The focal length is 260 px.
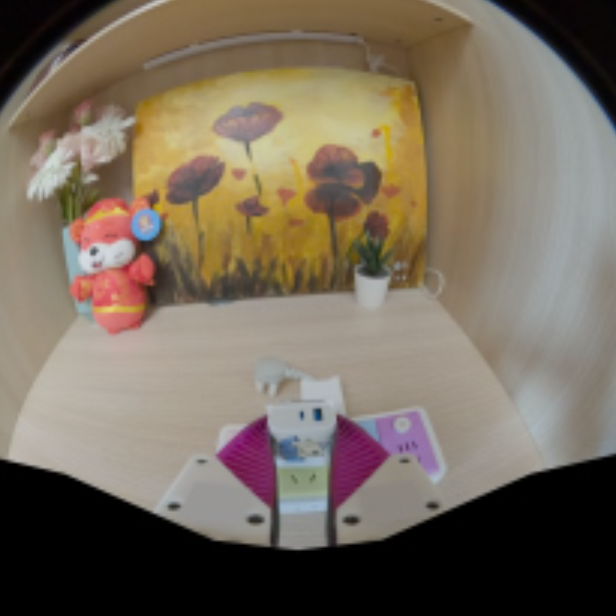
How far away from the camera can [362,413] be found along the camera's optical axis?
0.258 metres

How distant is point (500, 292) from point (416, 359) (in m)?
0.146

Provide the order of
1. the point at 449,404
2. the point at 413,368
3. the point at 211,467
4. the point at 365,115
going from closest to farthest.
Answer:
the point at 211,467 → the point at 449,404 → the point at 413,368 → the point at 365,115

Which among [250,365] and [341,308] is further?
[341,308]

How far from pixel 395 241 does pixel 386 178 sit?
0.110 metres

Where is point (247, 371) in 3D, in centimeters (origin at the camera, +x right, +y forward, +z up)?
(-7.4, 31.3, -7.8)

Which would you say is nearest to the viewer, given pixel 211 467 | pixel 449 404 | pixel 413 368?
pixel 211 467

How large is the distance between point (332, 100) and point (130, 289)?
17.84 inches

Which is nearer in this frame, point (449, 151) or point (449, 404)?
point (449, 404)

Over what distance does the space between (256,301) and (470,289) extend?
34.7 centimetres

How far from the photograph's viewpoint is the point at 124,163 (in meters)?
0.341

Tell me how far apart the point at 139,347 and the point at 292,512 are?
328 mm

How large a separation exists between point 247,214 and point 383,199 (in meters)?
0.221

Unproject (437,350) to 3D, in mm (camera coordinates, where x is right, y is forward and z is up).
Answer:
(180, 331, -58)

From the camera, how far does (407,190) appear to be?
1.286 ft

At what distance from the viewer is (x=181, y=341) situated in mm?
361

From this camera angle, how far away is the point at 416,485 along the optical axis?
7.4 centimetres

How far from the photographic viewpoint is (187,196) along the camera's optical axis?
36.8cm

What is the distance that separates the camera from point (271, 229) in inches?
15.85

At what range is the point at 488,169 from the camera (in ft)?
0.799

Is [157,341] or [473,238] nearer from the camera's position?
[473,238]

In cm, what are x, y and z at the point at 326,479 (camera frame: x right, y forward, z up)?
(1.5, 16.6, -12.8)

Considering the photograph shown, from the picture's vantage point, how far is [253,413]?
0.855 feet
